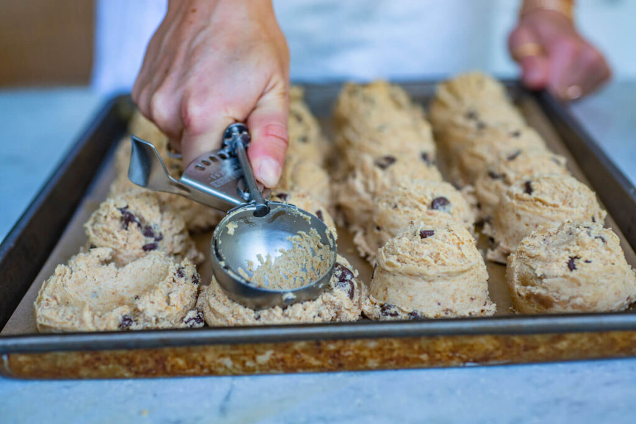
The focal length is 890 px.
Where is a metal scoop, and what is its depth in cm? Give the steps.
Position in the image: (241, 218)
Opposite edges: (132, 136), (319, 295)
Apparent size = √((319 − 132)² + (295 − 136)²) = 245 px
Physical size ≈ 12.2 cm
Depth = focal length × physical size / apparent size = 890 × 12.2 / 245 = 44.3 cm
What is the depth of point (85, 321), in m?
0.418
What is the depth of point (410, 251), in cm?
43.5
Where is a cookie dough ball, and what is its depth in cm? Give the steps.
Position in the image: (297, 313)
Opposite edges: (204, 314), (366, 295)
Apparent size = √((366 − 204)² + (314 − 295)²) = 163 px
Physical size ≈ 7.8 cm
Depth = focal length × physical size / apparent size = 890 × 7.8 / 163 = 42.6 cm
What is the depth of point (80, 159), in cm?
58.7
